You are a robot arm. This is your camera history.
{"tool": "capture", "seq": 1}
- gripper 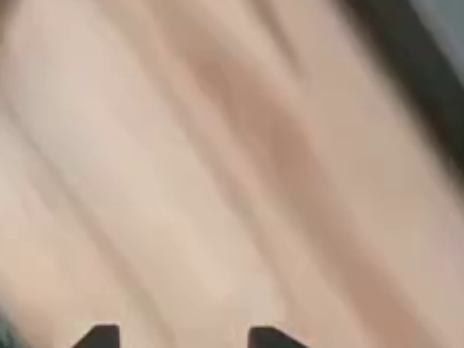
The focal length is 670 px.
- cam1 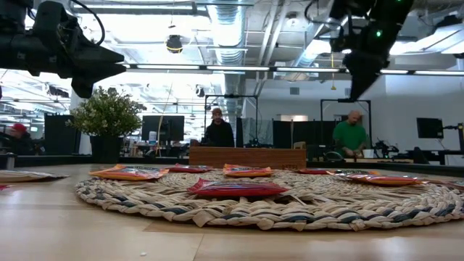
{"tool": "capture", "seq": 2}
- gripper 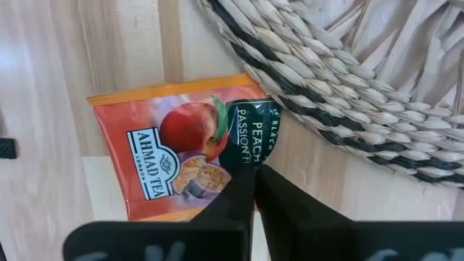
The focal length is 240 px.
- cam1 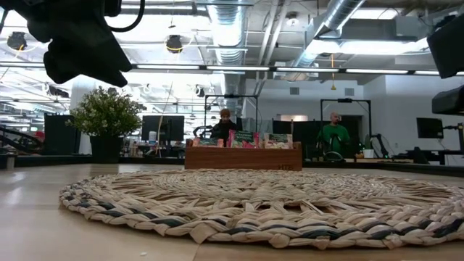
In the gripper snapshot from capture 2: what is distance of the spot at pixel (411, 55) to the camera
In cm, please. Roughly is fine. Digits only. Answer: 8
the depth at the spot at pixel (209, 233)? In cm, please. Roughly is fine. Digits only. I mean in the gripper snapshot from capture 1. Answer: 29
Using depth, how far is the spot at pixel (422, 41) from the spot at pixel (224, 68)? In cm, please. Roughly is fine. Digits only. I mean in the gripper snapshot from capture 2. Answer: 7
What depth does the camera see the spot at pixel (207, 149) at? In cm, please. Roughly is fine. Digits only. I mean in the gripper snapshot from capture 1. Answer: 30
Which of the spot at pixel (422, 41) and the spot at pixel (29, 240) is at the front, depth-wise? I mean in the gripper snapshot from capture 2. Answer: spot at pixel (422, 41)
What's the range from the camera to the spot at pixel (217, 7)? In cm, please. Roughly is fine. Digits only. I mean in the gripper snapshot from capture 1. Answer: 32
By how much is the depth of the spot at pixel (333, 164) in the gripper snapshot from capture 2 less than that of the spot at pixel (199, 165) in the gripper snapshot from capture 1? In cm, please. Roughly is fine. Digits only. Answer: 21
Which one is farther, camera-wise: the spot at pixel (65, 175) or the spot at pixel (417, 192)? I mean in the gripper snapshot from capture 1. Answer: spot at pixel (417, 192)
